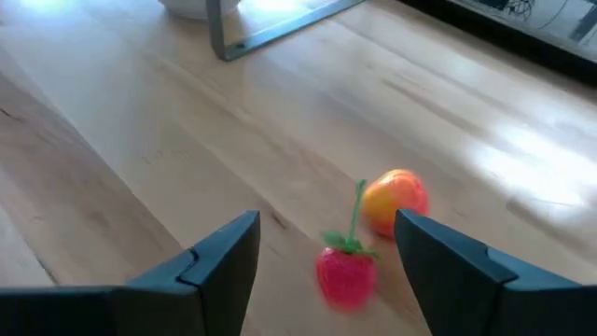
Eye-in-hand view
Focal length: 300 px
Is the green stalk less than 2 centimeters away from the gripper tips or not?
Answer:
no
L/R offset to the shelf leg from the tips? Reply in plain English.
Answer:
Best guess: 7.2 centimeters to the left.
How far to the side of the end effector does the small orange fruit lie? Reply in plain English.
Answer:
I'd say 3.0 centimeters to the right.
